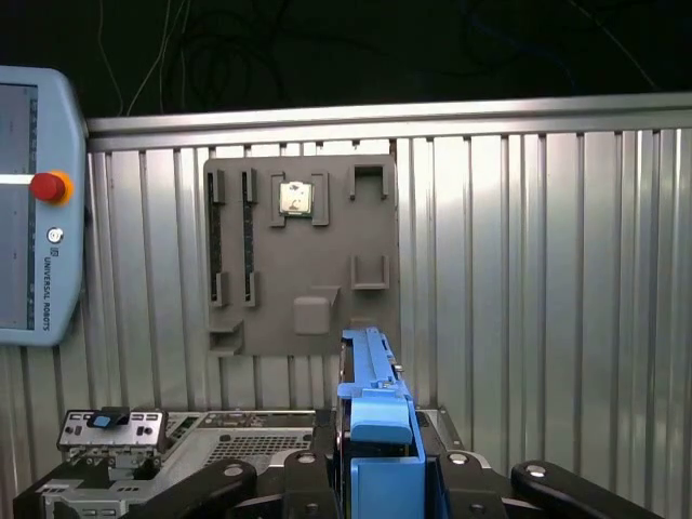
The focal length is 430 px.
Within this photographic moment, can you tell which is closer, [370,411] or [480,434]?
[370,411]

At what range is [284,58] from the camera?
4.188 feet

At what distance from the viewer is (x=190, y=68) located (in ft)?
4.243

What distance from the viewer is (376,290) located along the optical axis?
0.467 m

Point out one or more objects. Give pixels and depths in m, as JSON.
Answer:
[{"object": "ribbed aluminium desk", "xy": [541, 271], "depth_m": 0.464}, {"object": "red button", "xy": [48, 187], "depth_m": 0.427}, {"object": "grey slotted fixture plate", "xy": [304, 261], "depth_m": 0.466}, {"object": "blue plastic carrier", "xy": [368, 378], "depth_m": 0.164}]

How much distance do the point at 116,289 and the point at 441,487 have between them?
481mm

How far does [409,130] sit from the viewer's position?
46.0 cm

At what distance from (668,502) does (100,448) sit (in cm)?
59.3

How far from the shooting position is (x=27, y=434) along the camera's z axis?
0.507 meters

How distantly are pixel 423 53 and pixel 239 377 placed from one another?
1.136 meters

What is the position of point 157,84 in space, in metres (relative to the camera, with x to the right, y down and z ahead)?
(-0.580, -0.554, 1.302)

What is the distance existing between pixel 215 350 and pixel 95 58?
51.18 inches

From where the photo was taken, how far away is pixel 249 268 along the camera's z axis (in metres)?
0.457

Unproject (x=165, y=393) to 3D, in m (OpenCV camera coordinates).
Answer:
(-0.210, 0.149, 0.495)

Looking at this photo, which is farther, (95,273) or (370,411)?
(95,273)

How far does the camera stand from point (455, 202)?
0.463m

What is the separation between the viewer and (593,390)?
0.470m
